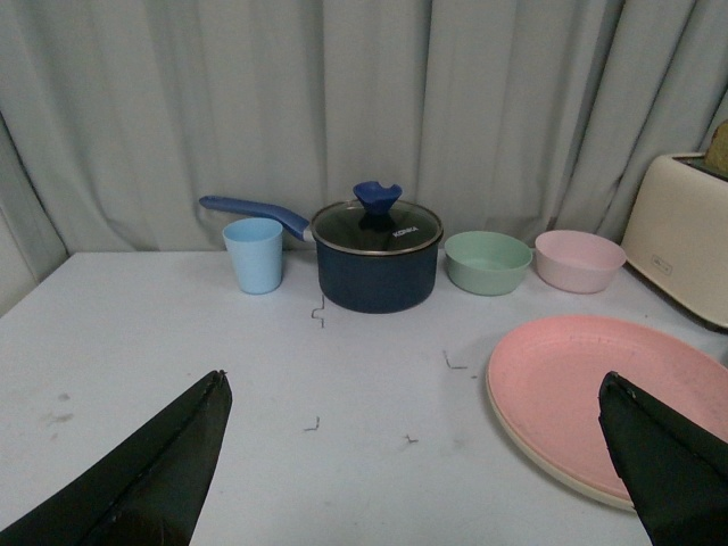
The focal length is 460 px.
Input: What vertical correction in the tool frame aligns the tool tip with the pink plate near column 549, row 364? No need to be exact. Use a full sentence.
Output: The TCP, moving up or down in gripper coordinates to center on the pink plate near column 549, row 364, needs to go 25 cm down.
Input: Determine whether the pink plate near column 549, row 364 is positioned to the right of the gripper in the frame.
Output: yes
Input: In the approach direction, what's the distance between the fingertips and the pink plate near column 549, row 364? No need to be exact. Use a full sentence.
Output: Projected onto the approach axis, the distance from the fingertips to the pink plate near column 549, row 364 comes to 29 cm.
